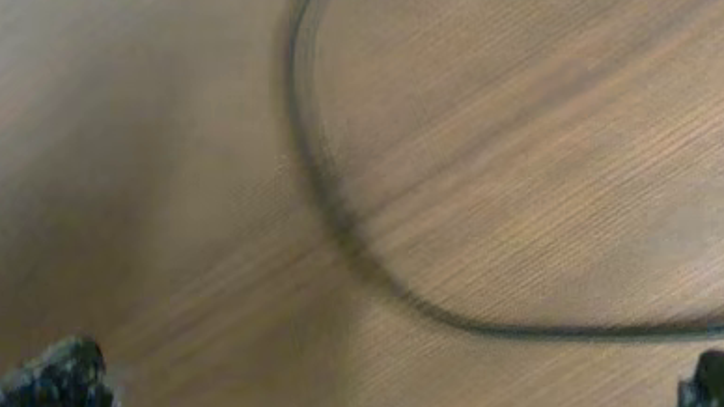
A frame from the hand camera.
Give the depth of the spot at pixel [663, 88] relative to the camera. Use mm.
212
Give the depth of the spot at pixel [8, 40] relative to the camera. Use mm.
341
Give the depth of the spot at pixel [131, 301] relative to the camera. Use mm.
283
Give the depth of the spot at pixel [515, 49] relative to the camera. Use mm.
234
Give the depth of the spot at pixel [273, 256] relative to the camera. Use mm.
260
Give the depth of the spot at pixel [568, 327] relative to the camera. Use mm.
213
